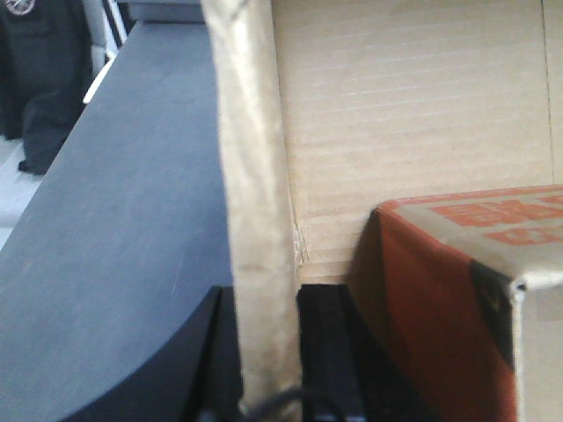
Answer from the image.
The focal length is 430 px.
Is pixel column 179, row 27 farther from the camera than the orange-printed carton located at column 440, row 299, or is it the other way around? pixel column 179, row 27
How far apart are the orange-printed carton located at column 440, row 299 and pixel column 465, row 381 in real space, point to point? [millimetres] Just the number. 26
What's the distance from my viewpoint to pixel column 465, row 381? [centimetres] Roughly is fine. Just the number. 14
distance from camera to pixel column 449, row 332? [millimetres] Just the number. 147
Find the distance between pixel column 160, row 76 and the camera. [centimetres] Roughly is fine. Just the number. 82
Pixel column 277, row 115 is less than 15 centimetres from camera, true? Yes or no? yes
